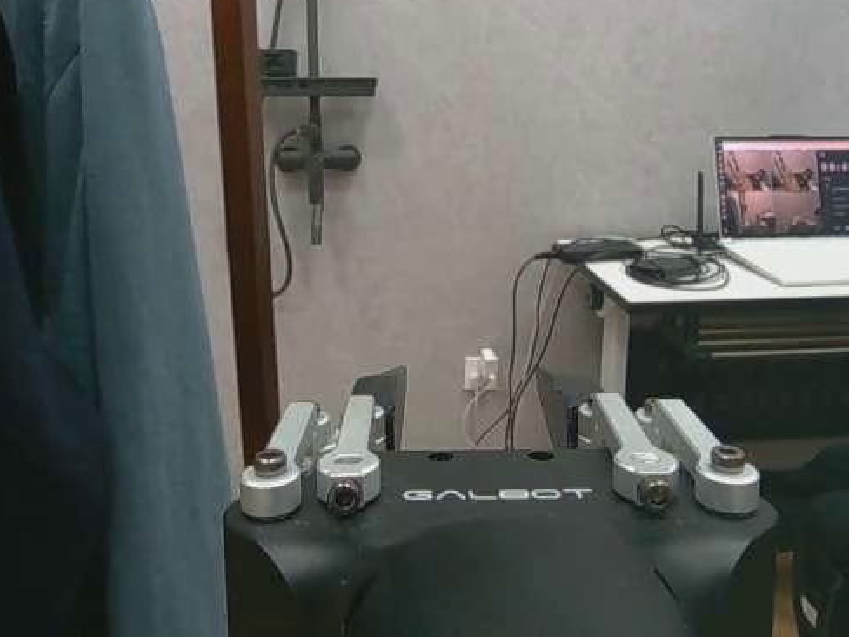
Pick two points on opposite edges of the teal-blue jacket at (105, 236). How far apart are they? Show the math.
True size ≈ 7.3 cm
Edges: (49, 248), (191, 220)
Apparent size = √((191 - 49)² + (248 - 220)²) = 145 px
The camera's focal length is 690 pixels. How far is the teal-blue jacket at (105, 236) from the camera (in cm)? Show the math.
Distance = focal length · true size / apparent size = 690 · 7.3 / 145 = 34.7 cm
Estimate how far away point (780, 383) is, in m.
1.605
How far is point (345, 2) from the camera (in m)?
1.541
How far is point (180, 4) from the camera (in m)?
1.509
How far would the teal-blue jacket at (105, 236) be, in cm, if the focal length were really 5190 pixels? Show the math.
Distance = focal length · true size / apparent size = 5190 · 7.3 / 145 = 261.3 cm
